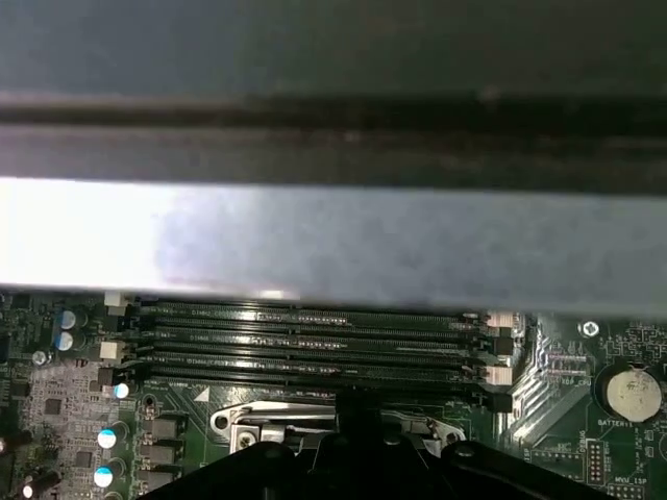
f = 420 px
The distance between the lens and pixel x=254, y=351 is 17 cm.
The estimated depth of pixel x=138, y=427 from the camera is 17 cm.
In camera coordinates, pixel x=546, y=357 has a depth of 16 cm.
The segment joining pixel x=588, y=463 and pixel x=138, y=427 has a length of 18 cm.
